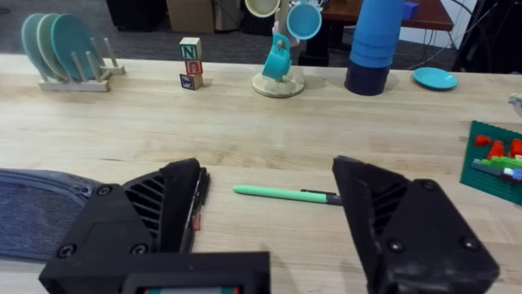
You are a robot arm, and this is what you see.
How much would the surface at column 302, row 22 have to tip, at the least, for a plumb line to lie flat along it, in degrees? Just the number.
6

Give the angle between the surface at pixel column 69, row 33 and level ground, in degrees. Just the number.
78

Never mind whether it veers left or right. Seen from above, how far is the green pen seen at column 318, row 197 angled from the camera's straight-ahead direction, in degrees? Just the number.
82

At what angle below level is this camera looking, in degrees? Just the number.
41

